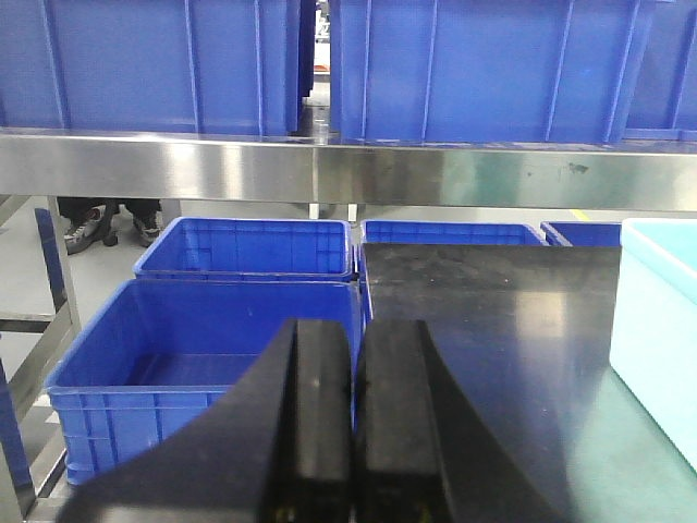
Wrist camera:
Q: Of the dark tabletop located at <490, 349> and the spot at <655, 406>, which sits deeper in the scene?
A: The dark tabletop located at <490, 349>.
